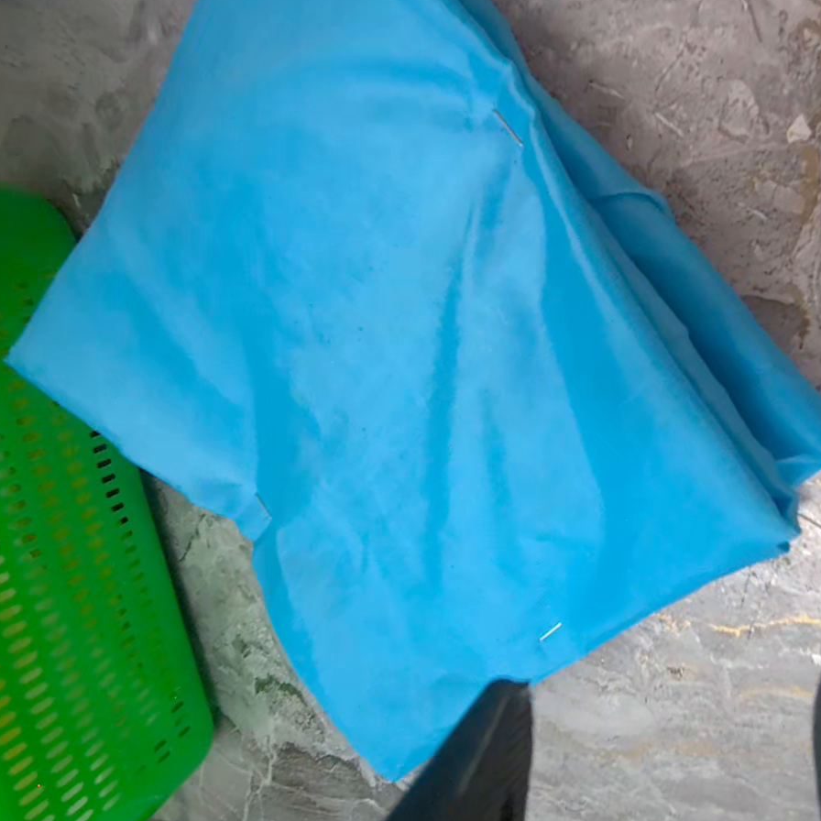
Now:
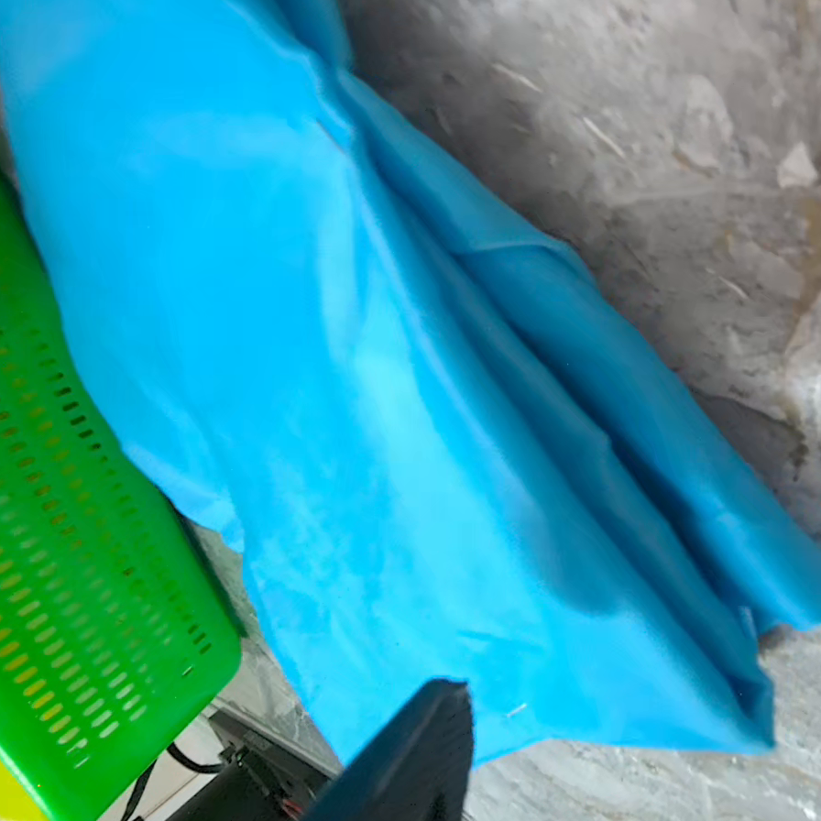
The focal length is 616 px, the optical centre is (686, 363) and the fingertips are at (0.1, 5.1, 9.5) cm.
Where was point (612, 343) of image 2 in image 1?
[689, 258]
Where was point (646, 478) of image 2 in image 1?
[712, 361]
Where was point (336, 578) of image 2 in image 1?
[401, 508]
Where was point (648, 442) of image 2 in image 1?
[712, 331]
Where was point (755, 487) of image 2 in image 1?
[781, 356]
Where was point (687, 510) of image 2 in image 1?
[740, 382]
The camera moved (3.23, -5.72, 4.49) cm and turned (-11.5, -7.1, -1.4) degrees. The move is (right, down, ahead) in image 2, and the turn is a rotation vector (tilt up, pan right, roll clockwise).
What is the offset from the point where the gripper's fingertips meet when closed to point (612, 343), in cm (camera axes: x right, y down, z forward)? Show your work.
Match in image 1: (689, 258)
Lens distortion: small
Corrected for the turn = (689, 258) rotated by (11.5, 7.1, 1.4) degrees = (773, 124)
Parallax in y = 124 - 343 = -219 px
Pixels from centre = 124 - 363 = -239 px
Depth = (focal length * move down - pixels from centre * move ahead) / parallax = (616 * (-5.72) - (-239) * 4.49) / (-219) = (-3523.52 - (-1073.11)) / (-219) = -2450.41 / (-219) = 11.2 cm
Right of the camera = (x - centre x) * depth / focal length = (612 - 686) * 11.2 / 616 = -1.3 cm
Down from the camera = (y - centre y) * depth / focal length = (343 - 363) * 11.2 / 616 = -0.4 cm
From the fingertips = (right, down, depth) - fingertips = (-1.3, -0.4, 11.2) - (0.1, 5.1, 9.5) = (-1.4, -5.5, 1.7) cm
Between the fingers? no
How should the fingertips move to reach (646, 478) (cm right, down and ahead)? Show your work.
Match in image 1: (712, 361)
Lens distortion: small
Corrected for the turn = (712, 361) rotated by (11.5, 7.1, 1.4) degrees = (793, 236)
Parallax in y = 236 - 478 = -242 px
Pixels from centre = 236 - 363 = -127 px
Depth = (focal length * move down - pixels from centre * move ahead) / parallax = (616 * (-5.72) - (-127) * 4.49) / (-242) = (-3523.52 - (-570.23)) / (-242) = -2953.29 / (-242) = 12.2 cm
Right of the camera ~ -0.8 cm
Down from the camera ~ 2.1 cm
From the fingertips = (right, down, depth) - fingertips = (-0.8, 2.1, 12.2) - (0.1, 5.1, 9.5) = (-0.9, -3.0, 2.7) cm
Between the fingers? no
